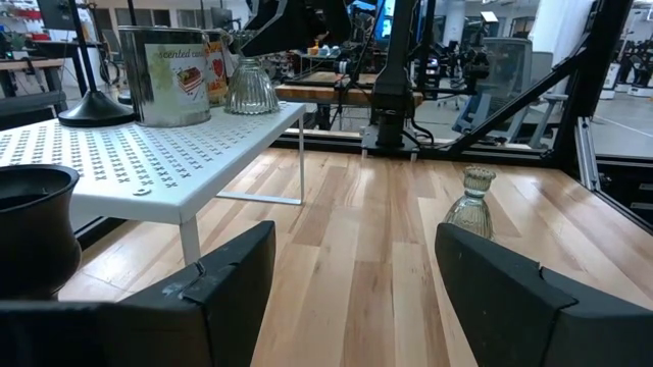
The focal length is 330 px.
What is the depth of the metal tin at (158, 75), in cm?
33.0
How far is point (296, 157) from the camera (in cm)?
71.2
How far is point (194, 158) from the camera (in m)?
0.252
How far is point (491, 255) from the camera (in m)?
0.081
